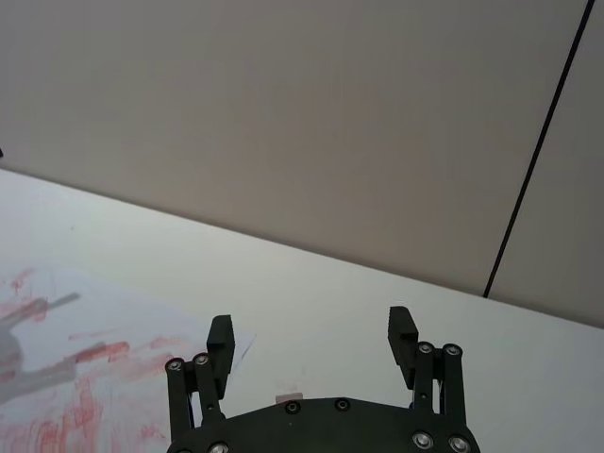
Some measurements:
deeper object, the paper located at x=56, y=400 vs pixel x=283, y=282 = pixel x=283, y=282
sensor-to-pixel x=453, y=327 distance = 36 cm
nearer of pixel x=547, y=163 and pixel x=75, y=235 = pixel x=547, y=163
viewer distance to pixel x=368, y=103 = 35 cm
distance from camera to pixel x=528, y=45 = 28 cm
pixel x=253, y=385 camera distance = 31 cm
